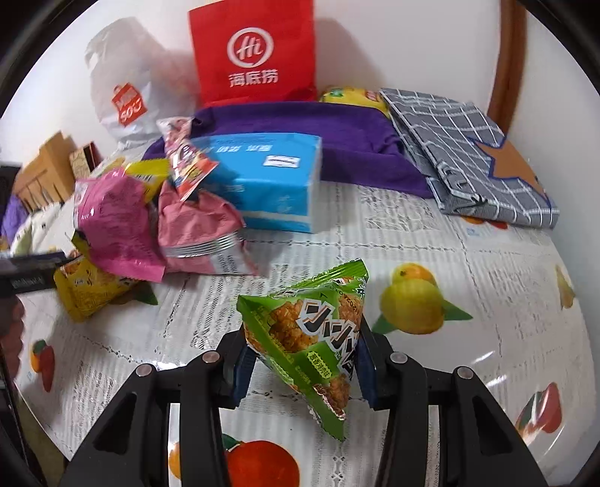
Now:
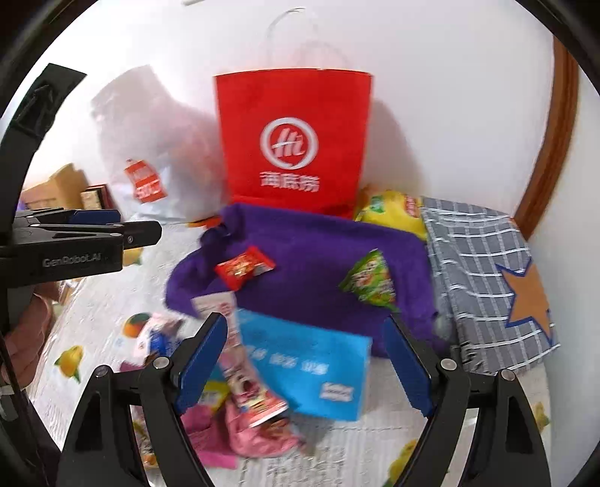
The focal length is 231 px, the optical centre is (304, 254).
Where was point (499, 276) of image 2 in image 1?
[472, 144]
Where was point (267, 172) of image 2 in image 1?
[234, 74]
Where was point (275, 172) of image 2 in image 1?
[241, 73]
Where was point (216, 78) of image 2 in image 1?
[189, 12]
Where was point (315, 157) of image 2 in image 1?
[272, 53]
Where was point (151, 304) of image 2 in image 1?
hidden
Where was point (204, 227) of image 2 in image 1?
hidden
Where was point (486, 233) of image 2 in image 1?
[452, 114]
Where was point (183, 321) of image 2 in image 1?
hidden
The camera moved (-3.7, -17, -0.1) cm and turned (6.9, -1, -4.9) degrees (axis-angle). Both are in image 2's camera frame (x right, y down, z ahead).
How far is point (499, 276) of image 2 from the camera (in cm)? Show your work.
Match in image 1: (472, 144)
Lens distortion: too large to triangulate
Estimated depth ~ 30.5 cm
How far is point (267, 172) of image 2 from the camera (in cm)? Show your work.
Match in image 1: (234, 74)
Lens distortion: too large to triangulate
Estimated depth ~ 36.0 cm
